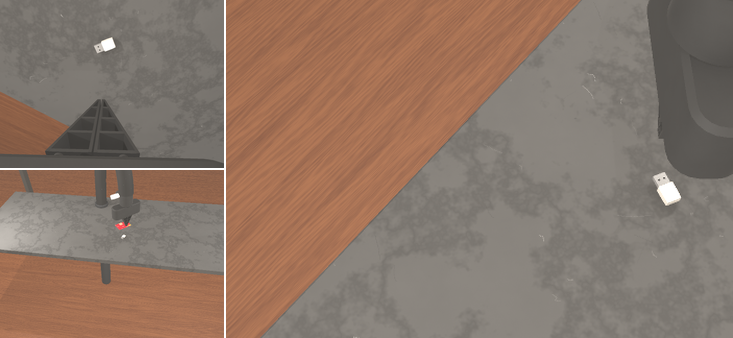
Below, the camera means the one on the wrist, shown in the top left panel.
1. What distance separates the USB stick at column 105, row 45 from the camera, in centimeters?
approximately 21.6 centimeters
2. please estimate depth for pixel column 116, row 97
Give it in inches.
approximately 10.9 inches
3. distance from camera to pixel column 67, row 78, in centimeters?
approximately 25.4 centimeters
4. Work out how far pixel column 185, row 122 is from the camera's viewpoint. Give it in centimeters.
approximately 31.2 centimeters
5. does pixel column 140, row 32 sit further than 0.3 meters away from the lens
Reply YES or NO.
NO
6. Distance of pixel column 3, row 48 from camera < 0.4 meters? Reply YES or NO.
YES
